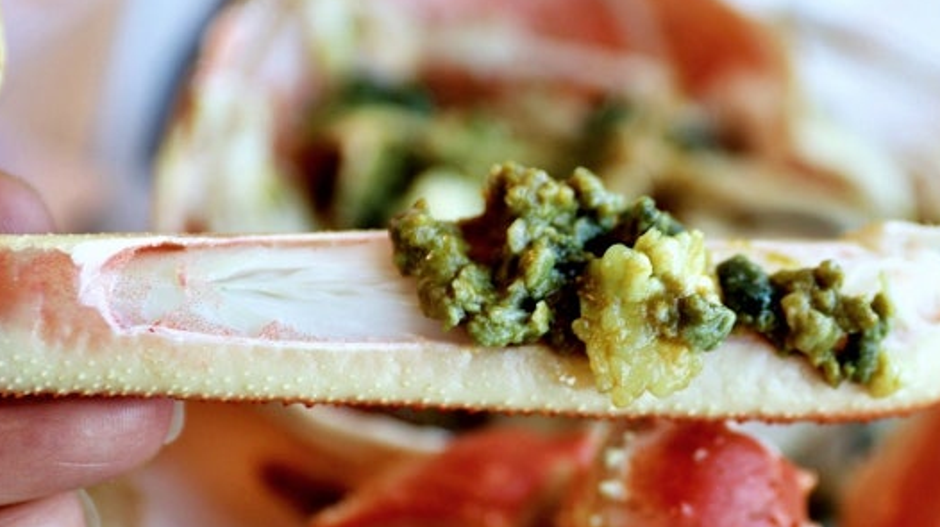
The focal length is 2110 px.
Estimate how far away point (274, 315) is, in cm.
22.2
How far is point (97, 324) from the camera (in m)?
0.216
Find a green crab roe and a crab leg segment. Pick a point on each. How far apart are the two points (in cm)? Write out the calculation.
Green crab roe: pixel (624, 286), depth: about 21.9 cm
Crab leg segment: pixel (388, 331), depth: about 22.3 cm
Difference in the image plane: about 2.5 cm
Depth difference = 22.3 - 21.9 = 0.4 cm
Straight-line distance = sqrt(difference in the image plane^2 + depth difference^2) = sqrt(2.5^2 + 0.4^2) = 2.5 cm
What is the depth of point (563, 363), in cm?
22.4
